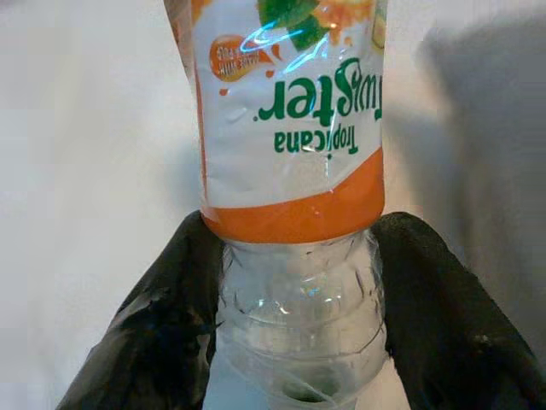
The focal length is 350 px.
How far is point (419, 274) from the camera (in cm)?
6.9
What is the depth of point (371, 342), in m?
0.08
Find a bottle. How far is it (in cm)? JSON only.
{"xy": [285, 73], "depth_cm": 6.4}
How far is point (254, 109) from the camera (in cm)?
6.5
